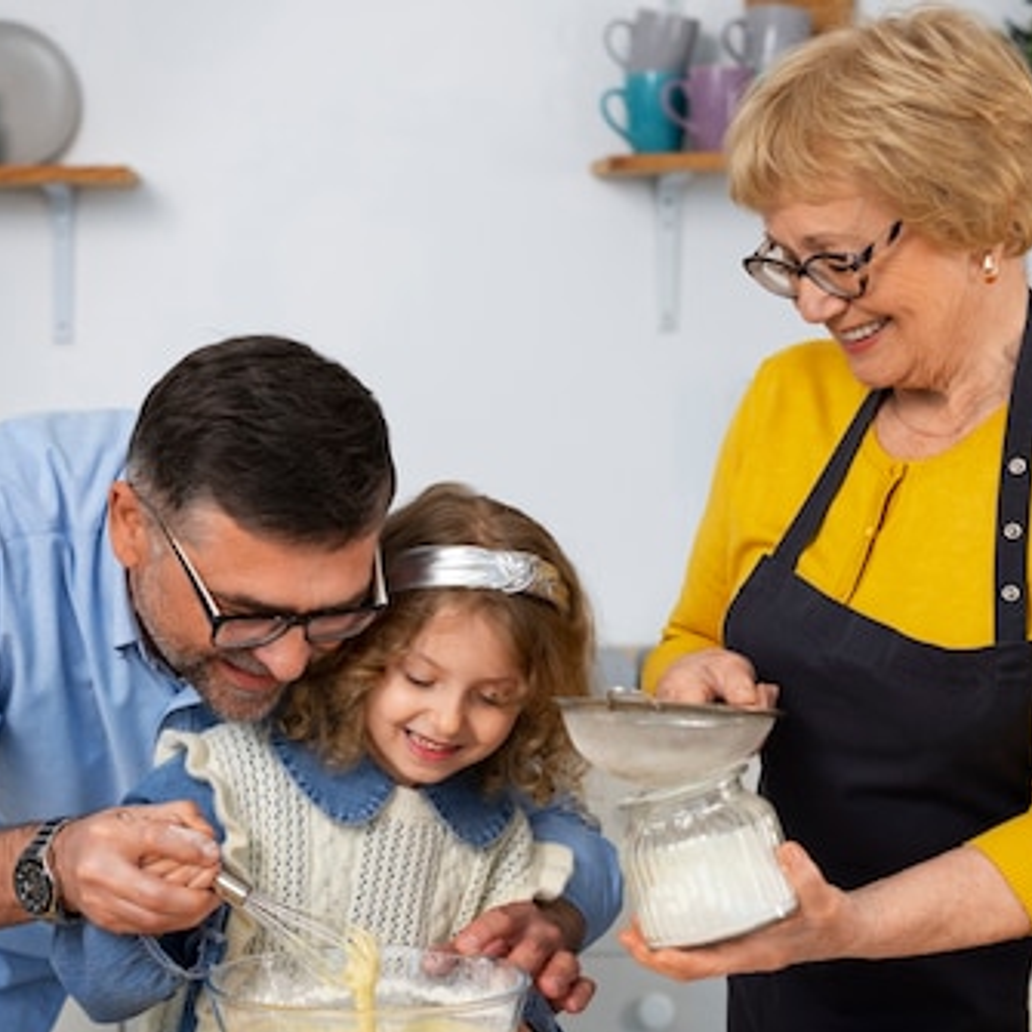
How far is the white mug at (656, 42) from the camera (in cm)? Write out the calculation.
Edges: (602, 40), (696, 40)
Real span ≈ 14.1 cm
Apparent span = 696 − 602 = 94 px
Focal length ≈ 2580 px
Distance = focal length × real span / apparent span = 2580 × 14.1 / 94 = 387.0 cm
